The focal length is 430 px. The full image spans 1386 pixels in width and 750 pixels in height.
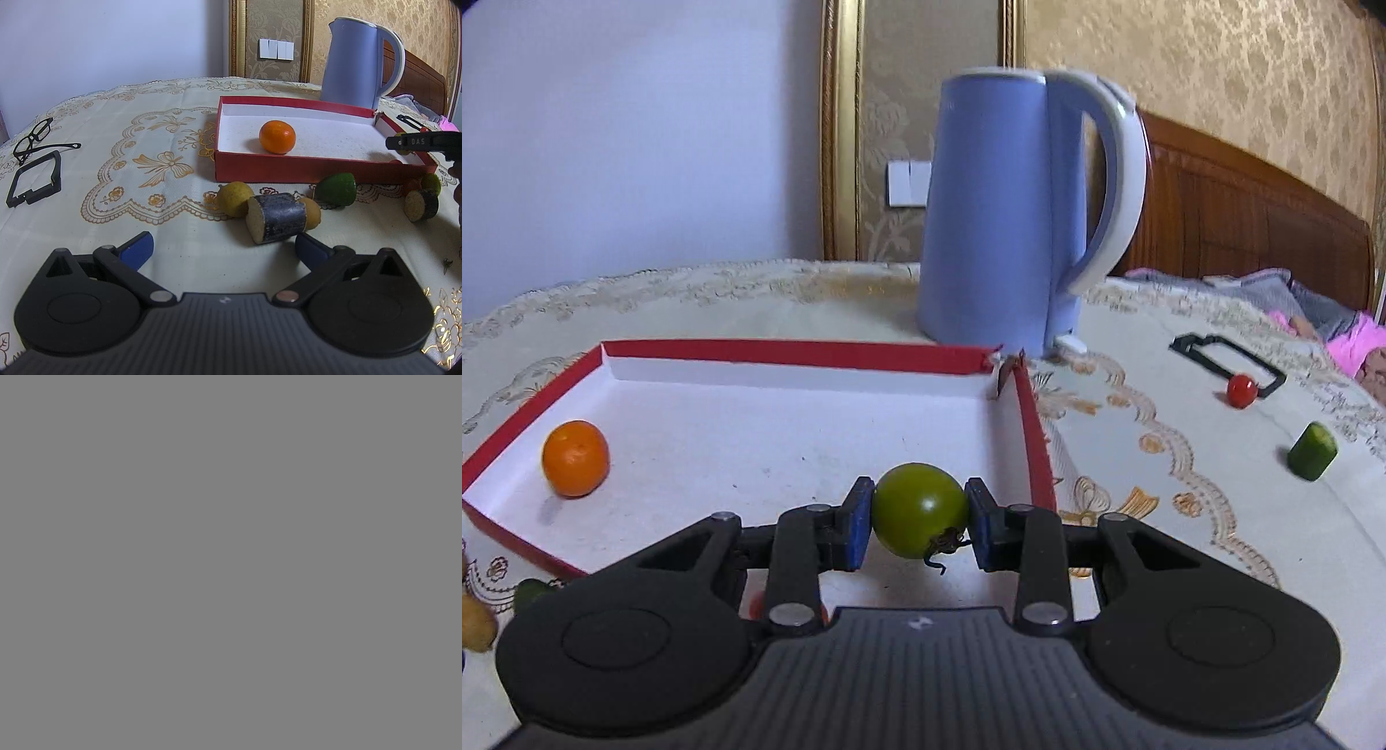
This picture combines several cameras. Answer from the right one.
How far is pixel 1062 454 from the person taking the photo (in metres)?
0.234

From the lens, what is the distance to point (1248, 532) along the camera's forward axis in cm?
17.2

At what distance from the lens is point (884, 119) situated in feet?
2.351

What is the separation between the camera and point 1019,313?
323 mm

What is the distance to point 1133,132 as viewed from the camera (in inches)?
8.66

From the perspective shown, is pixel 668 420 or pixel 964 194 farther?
pixel 964 194

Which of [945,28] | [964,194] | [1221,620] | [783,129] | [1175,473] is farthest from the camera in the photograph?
[783,129]

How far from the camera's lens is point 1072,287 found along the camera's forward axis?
301 mm

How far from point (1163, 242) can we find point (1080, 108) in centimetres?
79.3

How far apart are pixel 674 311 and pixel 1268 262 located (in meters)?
1.479

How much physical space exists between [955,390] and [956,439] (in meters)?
0.042

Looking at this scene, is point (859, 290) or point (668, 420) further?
point (859, 290)

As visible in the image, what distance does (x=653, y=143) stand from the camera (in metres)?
0.706

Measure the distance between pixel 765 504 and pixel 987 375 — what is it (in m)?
0.153

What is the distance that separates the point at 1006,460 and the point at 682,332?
33.2 cm

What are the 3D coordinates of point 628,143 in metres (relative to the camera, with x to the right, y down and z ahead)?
(-0.648, -0.538, 0.690)

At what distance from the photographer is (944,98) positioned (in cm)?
29.2

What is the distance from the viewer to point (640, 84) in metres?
0.630

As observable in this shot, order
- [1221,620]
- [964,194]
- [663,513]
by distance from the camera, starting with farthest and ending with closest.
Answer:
1. [964,194]
2. [663,513]
3. [1221,620]

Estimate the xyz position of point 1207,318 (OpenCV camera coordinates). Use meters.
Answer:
(0.369, -0.085, 0.458)

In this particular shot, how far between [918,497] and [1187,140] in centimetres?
117.7

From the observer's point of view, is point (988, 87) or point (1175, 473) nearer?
point (1175, 473)

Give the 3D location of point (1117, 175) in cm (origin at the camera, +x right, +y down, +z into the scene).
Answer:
(12.8, -13.4, 23.4)
